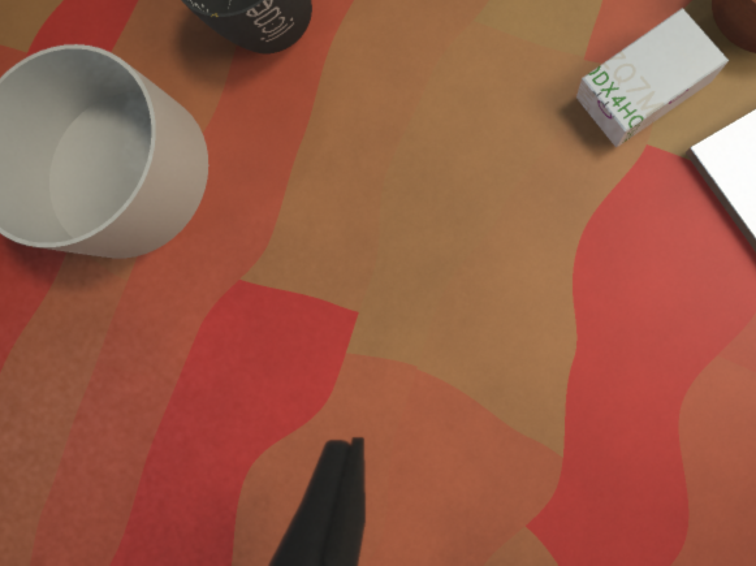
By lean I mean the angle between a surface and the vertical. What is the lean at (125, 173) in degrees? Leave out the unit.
90
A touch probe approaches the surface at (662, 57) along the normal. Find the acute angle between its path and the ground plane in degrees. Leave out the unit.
90
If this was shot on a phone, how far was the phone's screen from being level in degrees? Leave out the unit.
14
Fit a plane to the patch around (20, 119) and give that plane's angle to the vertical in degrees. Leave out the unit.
2
